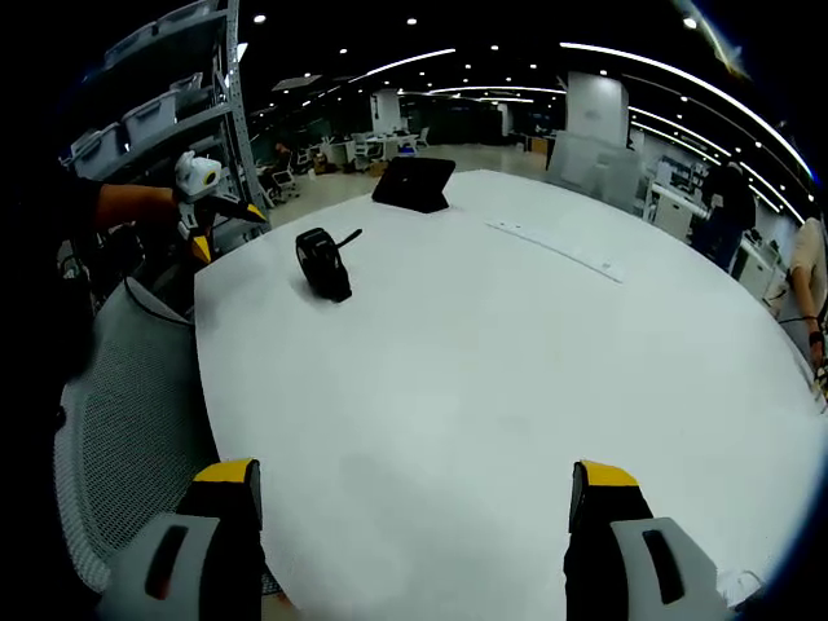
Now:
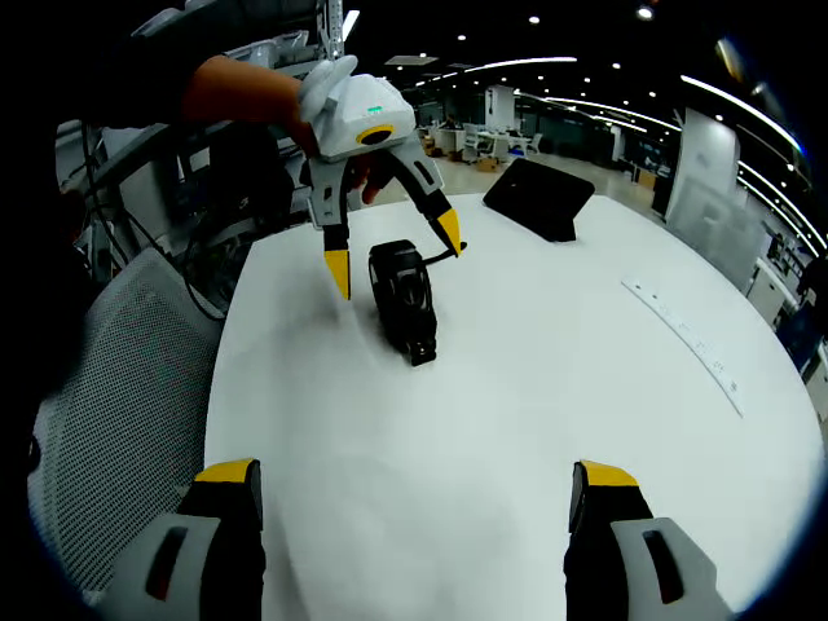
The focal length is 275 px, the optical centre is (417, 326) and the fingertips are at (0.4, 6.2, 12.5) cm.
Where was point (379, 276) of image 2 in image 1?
[305, 252]
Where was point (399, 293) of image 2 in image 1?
[319, 255]
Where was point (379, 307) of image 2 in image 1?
[308, 278]
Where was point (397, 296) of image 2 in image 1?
[319, 257]
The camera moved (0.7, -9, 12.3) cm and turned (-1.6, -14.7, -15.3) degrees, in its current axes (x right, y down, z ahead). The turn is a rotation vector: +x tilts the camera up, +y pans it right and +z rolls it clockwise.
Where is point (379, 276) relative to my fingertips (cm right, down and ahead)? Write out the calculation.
In image 1: (305, 252)
Lens distortion: too large to triangulate
Depth by eye ≈ 25.2 cm
Right of the camera = (x − centre x) × depth ÷ focal length = (379 − 417) × 25.2 ÷ 275 = -3.5 cm
Down from the camera = (y − centre y) × depth ÷ focal length = (276 − 326) × 25.2 ÷ 275 = -4.6 cm
From the fingertips = (right, down, depth) − fingertips = (-3.5, -4.6, 25.2) − (0.4, 6.2, 12.5) = (-3.9, -10.8, 12.7) cm
Between the fingers? no
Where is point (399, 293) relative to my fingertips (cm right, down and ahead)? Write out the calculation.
In image 1: (319, 255)
Lens distortion: too large to triangulate
Depth by eye ≈ 24.1 cm
Right of the camera = (x − centre x) × depth ÷ focal length = (399 − 417) × 24.1 ÷ 275 = -1.6 cm
Down from the camera = (y − centre y) × depth ÷ focal length = (293 − 326) × 24.1 ÷ 275 = -2.9 cm
From the fingertips = (right, down, depth) − fingertips = (-1.6, -2.9, 24.1) − (0.4, 6.2, 12.5) = (-2.0, -9.1, 11.6) cm
Between the fingers? no
